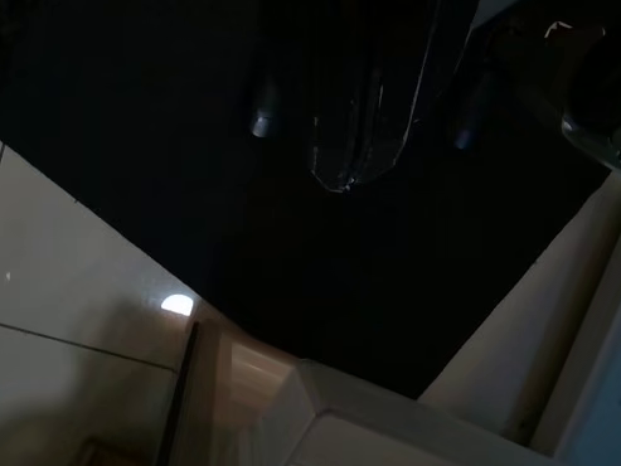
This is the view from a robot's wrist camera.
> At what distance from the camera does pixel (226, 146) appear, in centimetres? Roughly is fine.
~64 cm.
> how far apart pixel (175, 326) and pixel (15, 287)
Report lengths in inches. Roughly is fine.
~8 in.
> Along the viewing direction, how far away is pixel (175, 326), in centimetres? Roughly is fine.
~66 cm.
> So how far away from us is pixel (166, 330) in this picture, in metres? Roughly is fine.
~0.66 m.
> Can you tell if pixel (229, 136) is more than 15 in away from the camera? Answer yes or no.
Yes.
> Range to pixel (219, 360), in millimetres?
~519 mm.
